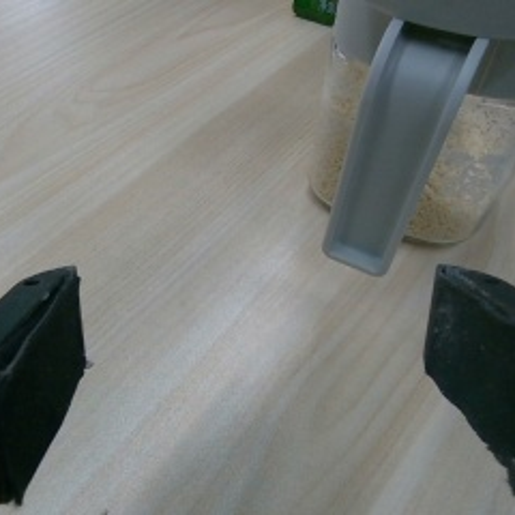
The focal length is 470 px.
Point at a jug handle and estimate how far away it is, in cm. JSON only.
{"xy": [425, 59], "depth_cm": 11.2}
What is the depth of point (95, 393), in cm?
15.1
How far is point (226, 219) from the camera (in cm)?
19.6
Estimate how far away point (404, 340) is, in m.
0.161
